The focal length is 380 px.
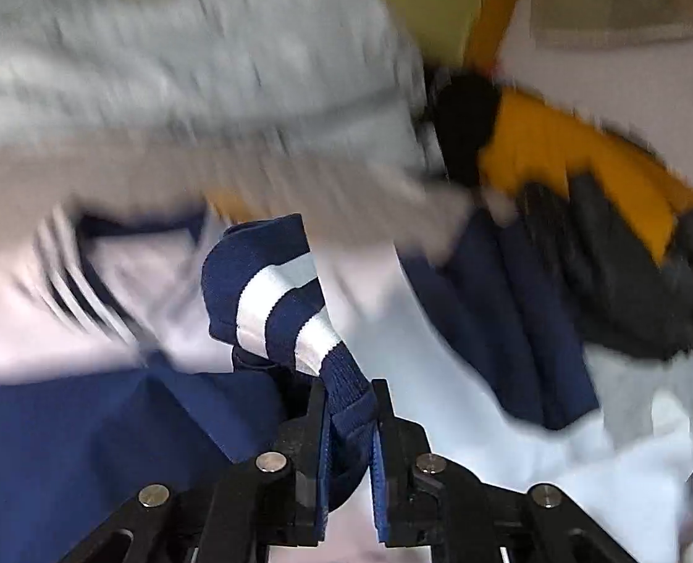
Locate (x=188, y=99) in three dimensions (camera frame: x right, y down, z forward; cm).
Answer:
(-22.1, -25.7, 45.3)

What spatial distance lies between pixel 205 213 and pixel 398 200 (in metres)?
0.31

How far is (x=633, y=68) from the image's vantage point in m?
0.64

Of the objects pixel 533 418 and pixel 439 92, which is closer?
pixel 533 418

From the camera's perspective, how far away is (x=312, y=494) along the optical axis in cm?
6.5

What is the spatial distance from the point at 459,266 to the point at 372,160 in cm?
30.5

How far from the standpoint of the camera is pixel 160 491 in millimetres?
60

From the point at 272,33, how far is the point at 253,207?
12.72 inches

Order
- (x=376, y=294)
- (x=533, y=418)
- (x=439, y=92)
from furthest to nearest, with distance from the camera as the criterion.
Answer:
(x=439, y=92), (x=376, y=294), (x=533, y=418)

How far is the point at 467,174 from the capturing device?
0.71m

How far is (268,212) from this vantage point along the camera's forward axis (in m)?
0.41

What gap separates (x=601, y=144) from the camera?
62.5 cm

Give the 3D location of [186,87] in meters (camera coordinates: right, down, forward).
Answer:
(-0.223, -0.272, 0.445)

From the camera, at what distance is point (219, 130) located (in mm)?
520

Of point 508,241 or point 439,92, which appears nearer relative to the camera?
point 508,241

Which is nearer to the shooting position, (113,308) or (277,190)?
(113,308)

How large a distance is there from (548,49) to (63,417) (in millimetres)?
1296

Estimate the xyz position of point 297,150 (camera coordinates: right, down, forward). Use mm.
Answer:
(-80, -215, 589)

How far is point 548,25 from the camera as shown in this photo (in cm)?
75.0

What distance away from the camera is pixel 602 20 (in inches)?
23.83

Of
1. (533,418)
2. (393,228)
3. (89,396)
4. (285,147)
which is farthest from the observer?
(285,147)

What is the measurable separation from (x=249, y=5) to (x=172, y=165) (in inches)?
12.34

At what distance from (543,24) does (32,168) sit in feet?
3.90
